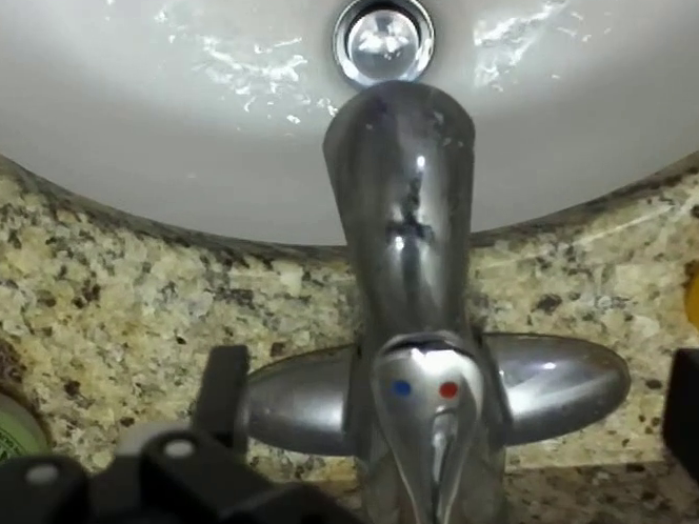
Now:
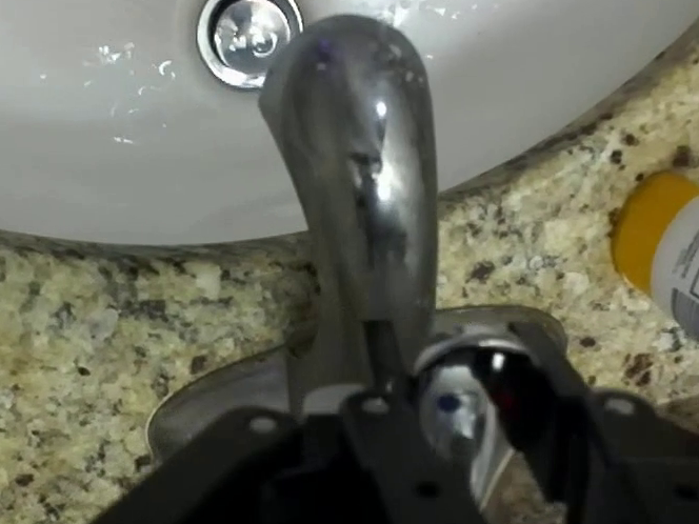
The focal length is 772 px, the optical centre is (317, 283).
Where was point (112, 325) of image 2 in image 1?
[206, 306]
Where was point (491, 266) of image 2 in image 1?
[557, 300]
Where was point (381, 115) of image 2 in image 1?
[420, 168]
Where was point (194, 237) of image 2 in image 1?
[286, 236]
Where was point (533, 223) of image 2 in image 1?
[604, 265]
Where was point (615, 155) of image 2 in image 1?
[696, 209]
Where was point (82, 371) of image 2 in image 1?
[180, 341]
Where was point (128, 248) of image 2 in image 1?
[228, 241]
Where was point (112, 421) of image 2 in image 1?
hidden
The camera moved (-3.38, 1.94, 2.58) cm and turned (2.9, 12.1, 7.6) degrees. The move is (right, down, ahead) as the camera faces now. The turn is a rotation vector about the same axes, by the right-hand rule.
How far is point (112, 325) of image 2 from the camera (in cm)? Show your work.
Same point in image 1: (206, 306)
Lens distortion: small
With the camera's turn undone = (206, 306) rotated by (-2.9, -12.1, -7.6) degrees = (39, 374)
Parallax in x = 39 - 112 = -73 px
Pixels from centre = 39 - 317 = -278 px
Depth = (focal length · move right - pixels from centre · move ahead) / parallax = (772 · (-3.38) - (-278) · 2.58) / (-73) = (-2609.36 - (-717.24)) / (-73) = -1892.12 / (-73) = 25.9 cm
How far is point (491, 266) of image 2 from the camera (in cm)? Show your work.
Same point in image 1: (557, 300)
Lens distortion: small
With the camera's turn undone = (557, 300) rotated by (-2.9, -12.1, -7.6) degrees = (390, 318)
Parallax in x = 390 - 491 = -101 px
Pixels from centre = 390 - 317 = 73 px
Depth = (focal length · move right - pixels from centre · move ahead) / parallax = (772 · (-3.38) - 73 · 2.58) / (-101) = (-2609.36 - 188.34) / (-101) = -2797.7 / (-101) = 27.7 cm
